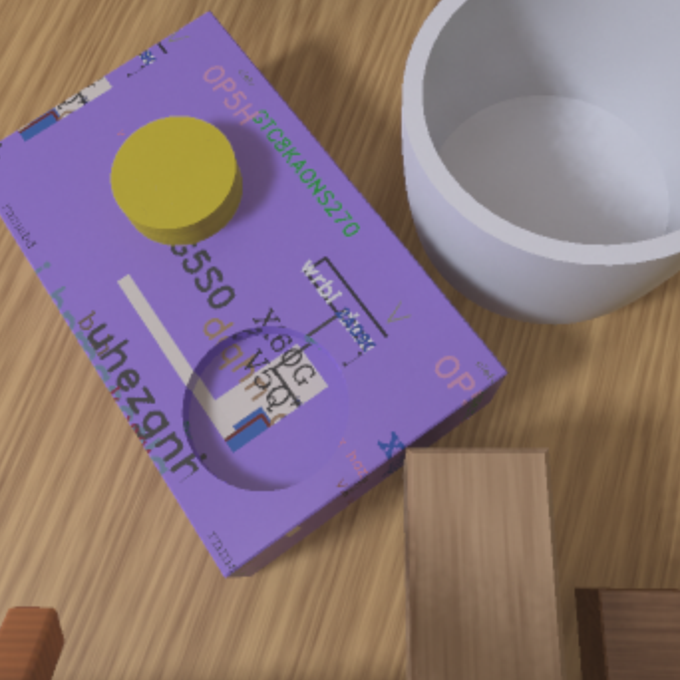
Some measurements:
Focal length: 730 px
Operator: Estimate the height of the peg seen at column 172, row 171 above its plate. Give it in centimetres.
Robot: 1.0
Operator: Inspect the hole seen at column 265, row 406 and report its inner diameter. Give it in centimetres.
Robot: 4.1
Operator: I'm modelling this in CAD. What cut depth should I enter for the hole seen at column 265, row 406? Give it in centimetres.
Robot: 0.6
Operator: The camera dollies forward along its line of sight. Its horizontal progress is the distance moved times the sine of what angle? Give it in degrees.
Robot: 18
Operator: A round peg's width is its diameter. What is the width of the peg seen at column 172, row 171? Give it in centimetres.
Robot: 3.2
